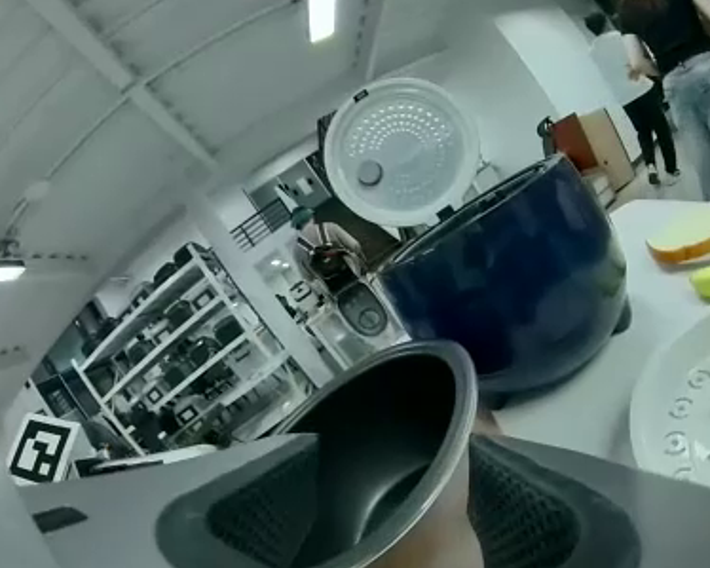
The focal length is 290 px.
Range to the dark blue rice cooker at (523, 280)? 21.9cm
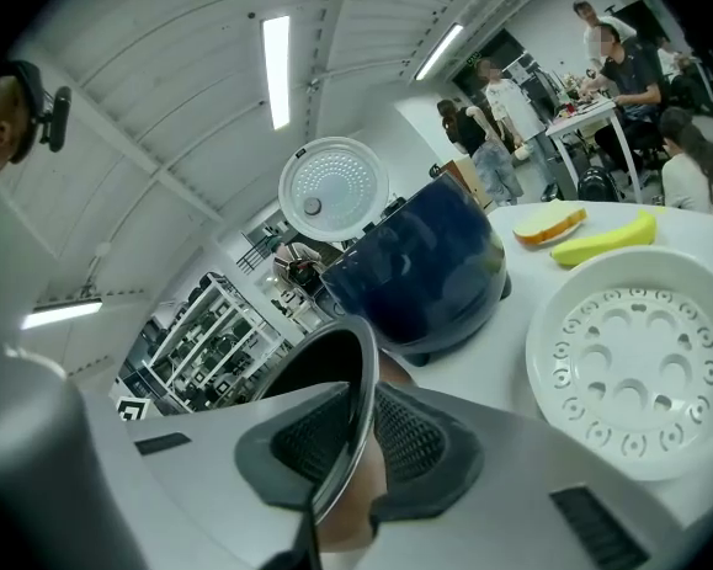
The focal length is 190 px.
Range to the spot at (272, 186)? 285.3cm
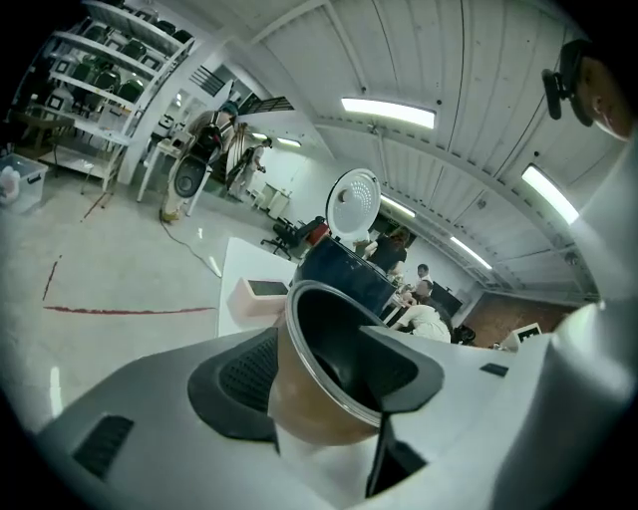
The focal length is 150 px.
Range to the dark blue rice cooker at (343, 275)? 34.0cm
